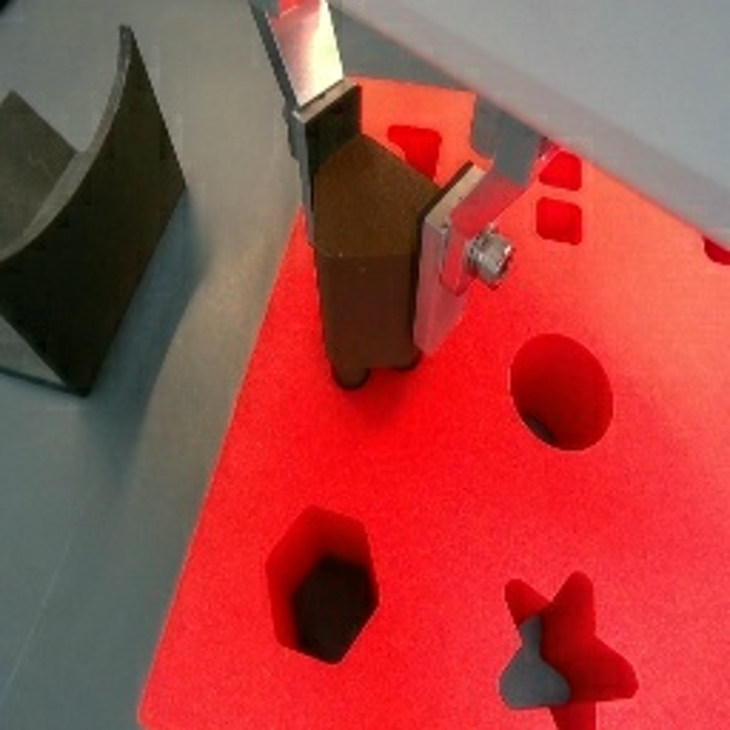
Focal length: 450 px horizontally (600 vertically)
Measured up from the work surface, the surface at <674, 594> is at 5.0cm.
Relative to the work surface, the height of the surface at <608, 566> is 5.0cm.
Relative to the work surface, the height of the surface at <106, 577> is 0.0cm.
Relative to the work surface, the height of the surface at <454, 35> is 14.8cm.
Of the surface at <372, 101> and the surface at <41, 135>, the surface at <41, 135> is lower.
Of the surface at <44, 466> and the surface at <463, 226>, the surface at <463, 226> is higher.
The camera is 19.2cm above the work surface.
